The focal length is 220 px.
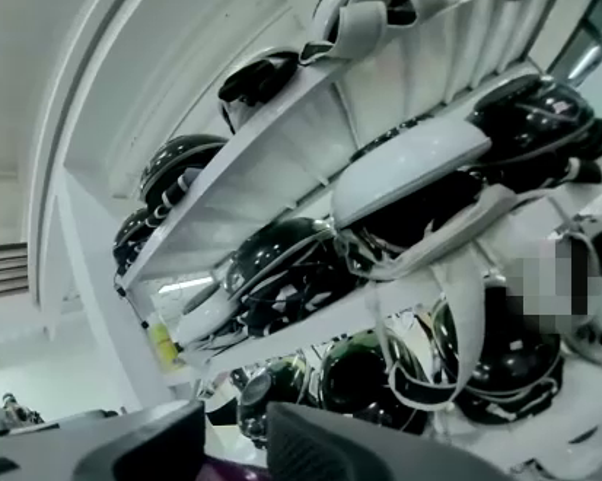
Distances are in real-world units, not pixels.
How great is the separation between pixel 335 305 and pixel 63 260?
2.12 m

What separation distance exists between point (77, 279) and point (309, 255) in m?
1.02

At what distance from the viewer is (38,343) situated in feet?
5.61

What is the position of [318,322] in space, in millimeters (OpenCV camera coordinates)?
(38, 153, 404)

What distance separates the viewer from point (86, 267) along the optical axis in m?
0.61

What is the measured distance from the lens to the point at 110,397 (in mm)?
2202

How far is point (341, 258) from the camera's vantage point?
547 mm

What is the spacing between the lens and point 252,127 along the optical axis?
17.81 inches

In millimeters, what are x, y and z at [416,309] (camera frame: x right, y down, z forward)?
(193, 104, 349)

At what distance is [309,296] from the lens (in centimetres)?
44.8

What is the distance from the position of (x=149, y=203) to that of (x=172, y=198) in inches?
4.05

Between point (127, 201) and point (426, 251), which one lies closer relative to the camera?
point (426, 251)

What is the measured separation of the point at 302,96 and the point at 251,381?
97.5 centimetres

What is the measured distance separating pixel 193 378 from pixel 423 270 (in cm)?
65.8

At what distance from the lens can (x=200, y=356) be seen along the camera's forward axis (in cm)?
50.2

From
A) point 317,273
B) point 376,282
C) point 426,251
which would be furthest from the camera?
point 317,273

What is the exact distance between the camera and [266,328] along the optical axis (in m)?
0.47

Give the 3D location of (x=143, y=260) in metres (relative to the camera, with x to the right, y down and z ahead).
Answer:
(-0.505, 0.045, 0.596)

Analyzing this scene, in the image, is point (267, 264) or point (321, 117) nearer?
point (267, 264)

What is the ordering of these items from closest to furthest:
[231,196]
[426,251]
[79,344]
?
1. [426,251]
2. [231,196]
3. [79,344]

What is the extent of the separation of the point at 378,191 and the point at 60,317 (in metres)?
3.64

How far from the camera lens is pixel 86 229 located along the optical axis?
0.69 meters

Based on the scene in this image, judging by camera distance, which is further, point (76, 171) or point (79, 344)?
point (79, 344)
